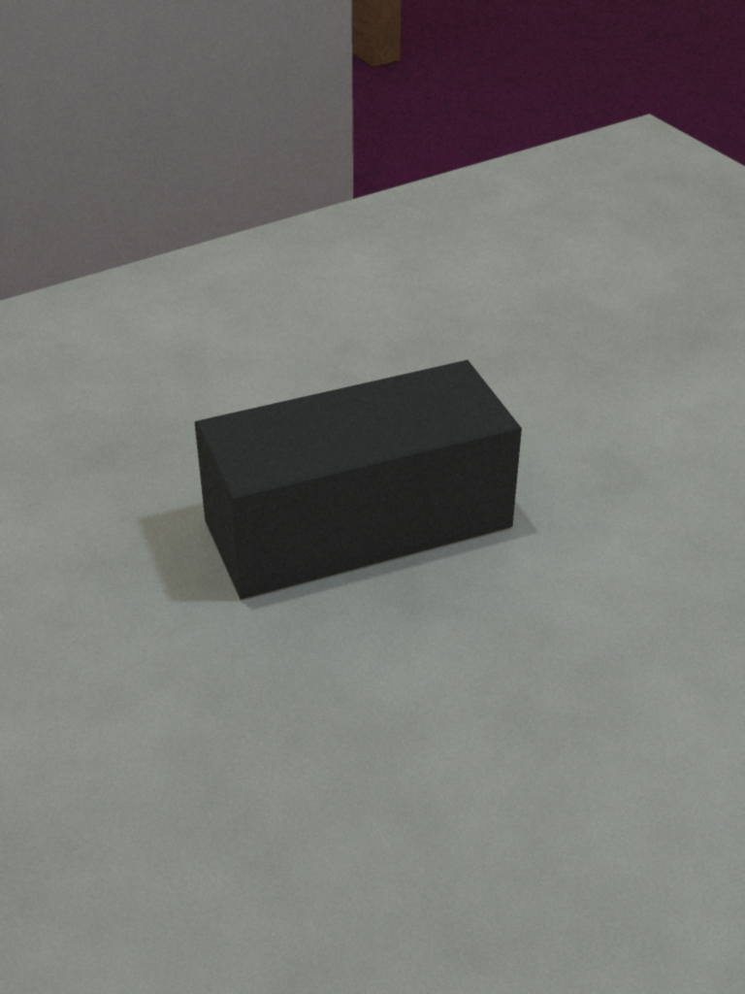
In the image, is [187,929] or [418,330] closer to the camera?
[187,929]

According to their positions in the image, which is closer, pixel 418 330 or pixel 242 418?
pixel 242 418

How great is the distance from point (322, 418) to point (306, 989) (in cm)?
19.3

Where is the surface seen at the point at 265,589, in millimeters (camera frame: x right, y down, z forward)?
(-37, 32, 460)

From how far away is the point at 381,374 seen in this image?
0.564 meters

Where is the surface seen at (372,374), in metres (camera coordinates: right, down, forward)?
(0.000, -0.052, 0.564)

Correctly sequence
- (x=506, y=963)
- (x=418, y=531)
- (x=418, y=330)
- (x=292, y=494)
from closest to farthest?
(x=506, y=963) < (x=292, y=494) < (x=418, y=531) < (x=418, y=330)

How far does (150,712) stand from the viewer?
42.1 centimetres

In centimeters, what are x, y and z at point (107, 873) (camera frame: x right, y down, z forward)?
(-7.5, 10.7, 37.6)

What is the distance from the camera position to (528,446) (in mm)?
527

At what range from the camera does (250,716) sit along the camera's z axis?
1.377 ft

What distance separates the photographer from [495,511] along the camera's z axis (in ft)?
1.573

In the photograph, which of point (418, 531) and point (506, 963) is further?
point (418, 531)

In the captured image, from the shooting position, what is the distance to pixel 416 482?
45.6cm

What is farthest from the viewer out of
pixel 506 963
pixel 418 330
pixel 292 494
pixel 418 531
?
pixel 418 330

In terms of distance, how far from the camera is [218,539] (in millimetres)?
471

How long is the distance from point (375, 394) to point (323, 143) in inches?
49.10

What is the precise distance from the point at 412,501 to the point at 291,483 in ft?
0.159

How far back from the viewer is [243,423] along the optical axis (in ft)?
1.506

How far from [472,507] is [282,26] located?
1.197 metres

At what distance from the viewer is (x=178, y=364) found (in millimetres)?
570

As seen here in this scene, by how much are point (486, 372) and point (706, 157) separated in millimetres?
244

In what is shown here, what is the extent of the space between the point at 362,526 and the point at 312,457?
0.032 m
